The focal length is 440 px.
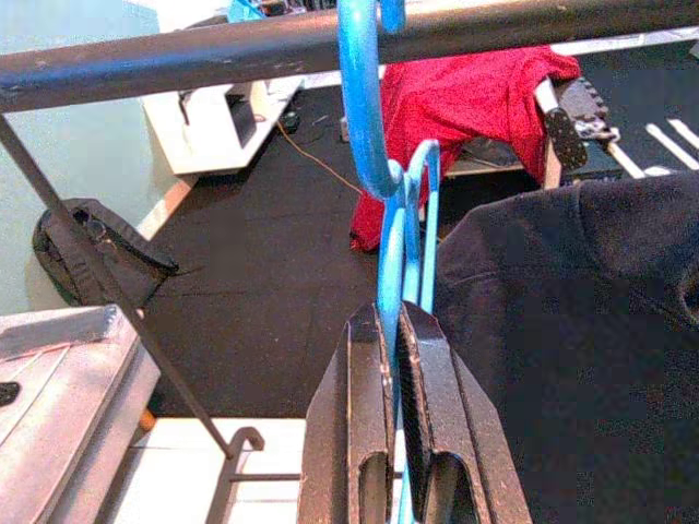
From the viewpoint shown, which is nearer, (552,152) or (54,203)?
(54,203)

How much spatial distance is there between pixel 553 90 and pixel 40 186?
44.56 inches

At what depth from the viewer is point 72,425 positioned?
773mm

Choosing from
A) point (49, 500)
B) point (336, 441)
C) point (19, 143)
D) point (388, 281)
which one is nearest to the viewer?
point (336, 441)

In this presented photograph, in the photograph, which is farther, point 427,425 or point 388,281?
point 388,281

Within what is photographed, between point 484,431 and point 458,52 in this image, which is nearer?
point 484,431

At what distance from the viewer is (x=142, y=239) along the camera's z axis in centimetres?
144.5

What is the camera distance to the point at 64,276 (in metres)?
1.298

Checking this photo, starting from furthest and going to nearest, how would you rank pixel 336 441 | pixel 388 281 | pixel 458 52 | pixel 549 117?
pixel 549 117, pixel 458 52, pixel 388 281, pixel 336 441

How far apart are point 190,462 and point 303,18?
3.594ft

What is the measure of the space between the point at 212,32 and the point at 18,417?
895mm

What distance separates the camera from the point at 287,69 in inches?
5.99

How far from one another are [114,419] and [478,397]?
0.980 meters

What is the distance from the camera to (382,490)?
0.067 metres

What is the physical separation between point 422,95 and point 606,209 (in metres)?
1.177

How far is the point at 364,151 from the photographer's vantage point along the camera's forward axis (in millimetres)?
80

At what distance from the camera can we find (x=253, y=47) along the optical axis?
0.142 m

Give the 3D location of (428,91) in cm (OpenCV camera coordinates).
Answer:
(22.5, -47.2, 125.3)

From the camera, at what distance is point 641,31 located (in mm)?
144

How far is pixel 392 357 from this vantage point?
9.3 centimetres

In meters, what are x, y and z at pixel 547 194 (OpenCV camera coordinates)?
(0.080, -0.025, 0.178)

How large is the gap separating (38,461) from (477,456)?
890 millimetres

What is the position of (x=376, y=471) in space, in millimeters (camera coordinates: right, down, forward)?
(4, 32, 66)
